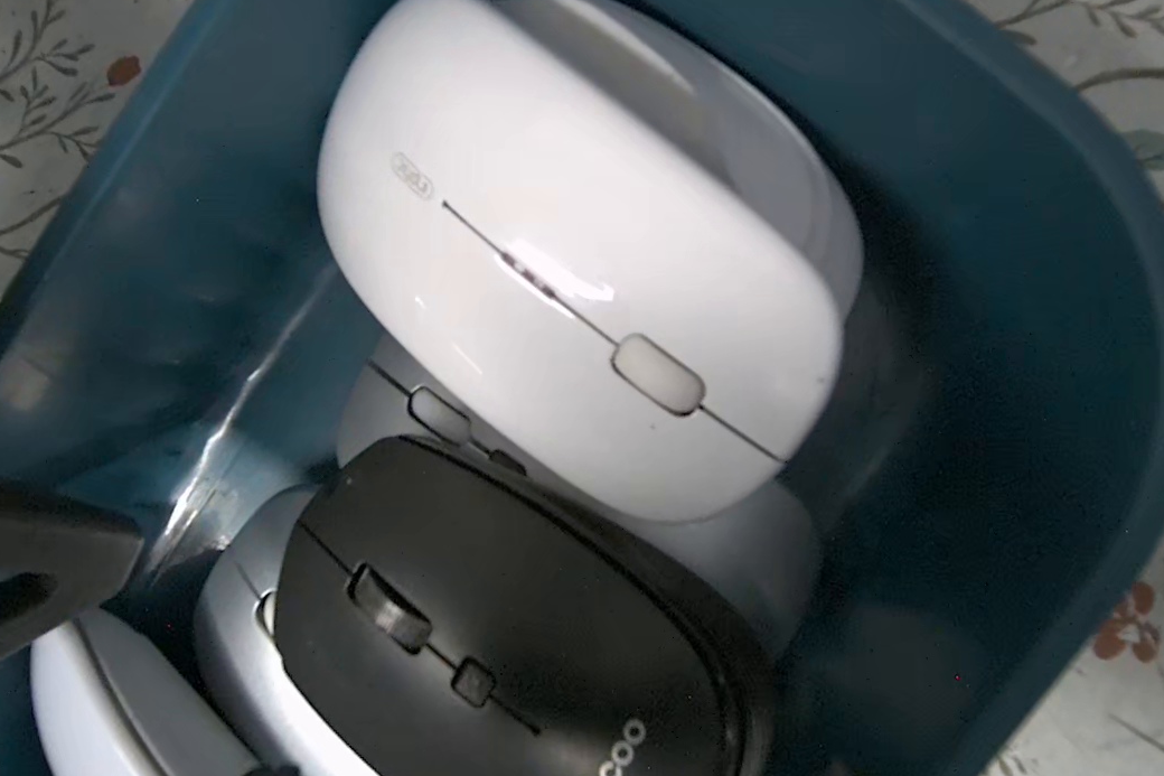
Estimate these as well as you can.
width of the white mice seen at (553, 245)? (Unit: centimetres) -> 10.0
